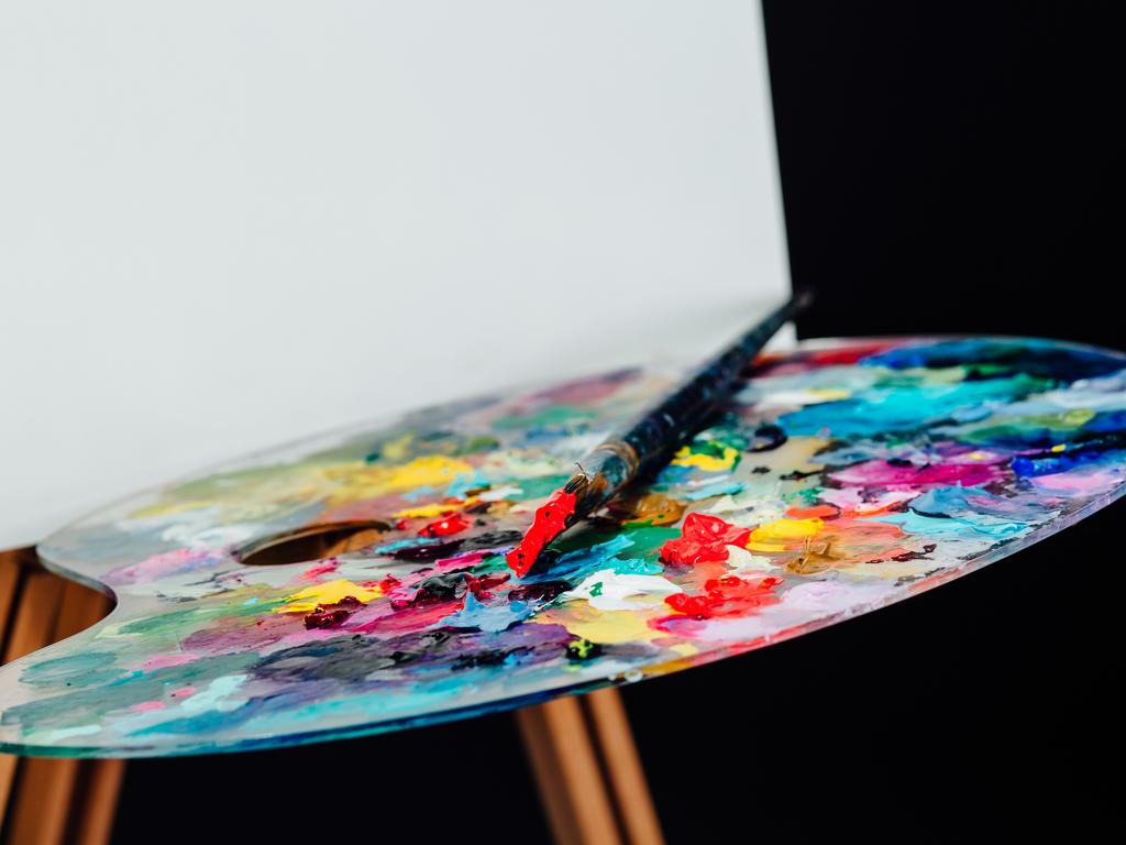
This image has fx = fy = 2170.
Q: I need the actual distance from the yellow paint blob at (x=394, y=476) to the red paint blob at (x=726, y=597), not the on-screen one. Give it in cm.
A: From the yellow paint blob at (x=394, y=476) to the red paint blob at (x=726, y=597) it is 23 centimeters.
Q: How far is the paintbrush at (x=646, y=438) away from the black paint smear at (x=428, y=551), in cm?
A: A string stretched from the paintbrush at (x=646, y=438) to the black paint smear at (x=428, y=551) would measure 10 centimeters.
Q: what depth is the red paint blob at (x=726, y=597) at
Give it in cm.
A: The distance from the camera to the red paint blob at (x=726, y=597) comes out to 63 centimeters.
